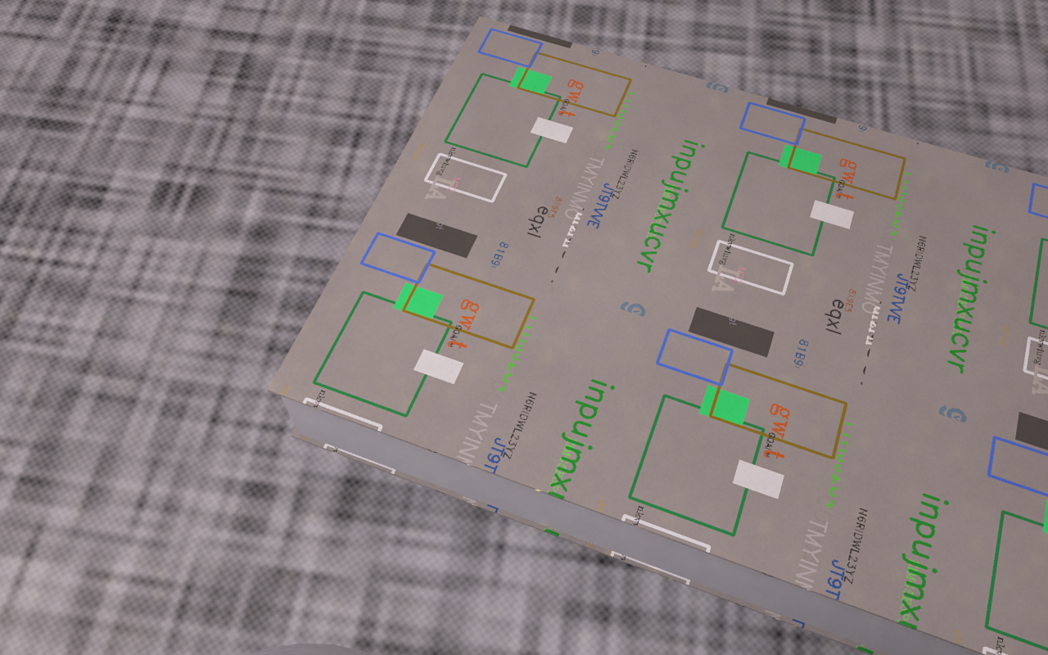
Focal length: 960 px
| pixel (965, 271) camera depth | 283 millimetres |
| pixel (923, 640) camera distance | 242 millimetres |
| pixel (186, 157) or pixel (703, 523) farther away | pixel (186, 157) |
